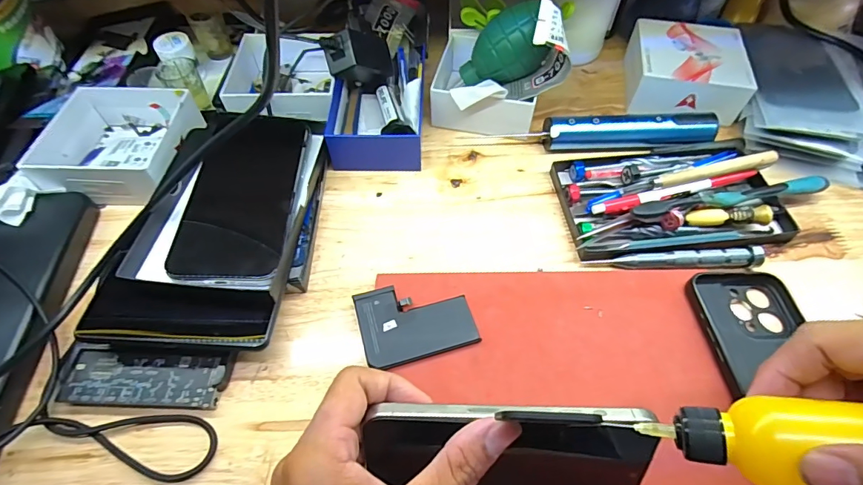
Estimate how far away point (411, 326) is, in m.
0.298
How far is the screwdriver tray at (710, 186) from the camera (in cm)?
35.8
